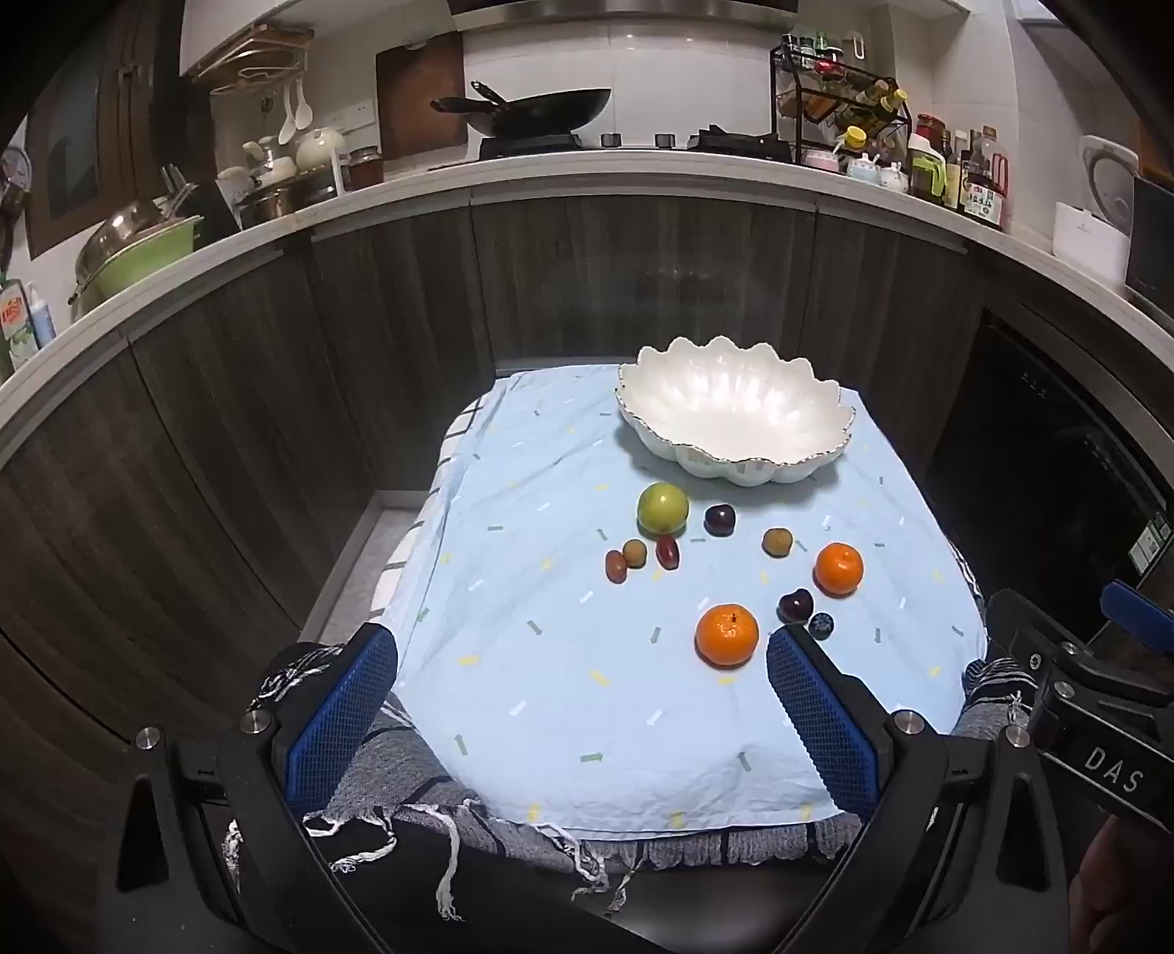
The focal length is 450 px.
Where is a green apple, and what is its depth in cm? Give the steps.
Location: (662, 511)
Endpoints: (662, 482), (662, 535)
Apparent size = 535 - 482 = 53 px
Physical size ≈ 4.8 cm
Distance from the camera = focal length × physical size / apparent size = 450 × 4.8 / 53 = 40.8 cm
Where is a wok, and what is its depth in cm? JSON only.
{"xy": [548, 114], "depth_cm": 66.4}
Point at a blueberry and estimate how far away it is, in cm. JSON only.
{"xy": [821, 624], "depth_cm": 32.0}
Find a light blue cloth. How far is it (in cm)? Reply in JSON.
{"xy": [560, 690], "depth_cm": 30.7}
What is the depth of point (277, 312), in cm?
65.7
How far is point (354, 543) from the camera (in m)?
1.00
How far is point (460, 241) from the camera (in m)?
0.68
